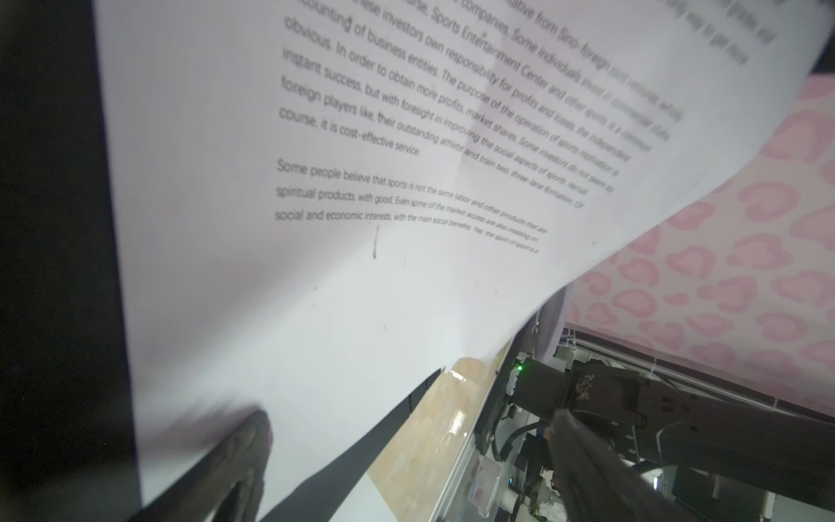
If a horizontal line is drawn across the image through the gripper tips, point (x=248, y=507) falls below it.
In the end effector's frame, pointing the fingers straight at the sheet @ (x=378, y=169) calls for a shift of 0.4 in left and 2.7 in up.
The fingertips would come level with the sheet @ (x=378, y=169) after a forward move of 1.7 in.
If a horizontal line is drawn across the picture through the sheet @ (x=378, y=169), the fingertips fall below it.
